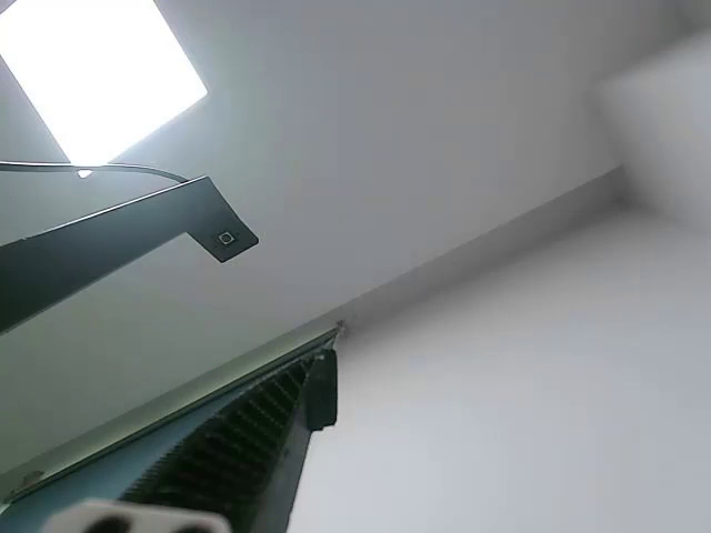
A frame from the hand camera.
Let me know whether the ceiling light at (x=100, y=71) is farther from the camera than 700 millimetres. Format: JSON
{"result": true}
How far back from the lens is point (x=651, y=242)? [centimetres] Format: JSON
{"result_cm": 94.3}
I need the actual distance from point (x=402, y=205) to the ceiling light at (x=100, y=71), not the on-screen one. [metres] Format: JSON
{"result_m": 0.733}
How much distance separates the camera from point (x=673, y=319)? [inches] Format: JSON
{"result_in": 28.8}
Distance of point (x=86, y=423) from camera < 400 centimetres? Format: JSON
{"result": true}
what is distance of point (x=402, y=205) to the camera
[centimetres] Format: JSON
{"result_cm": 119.3}
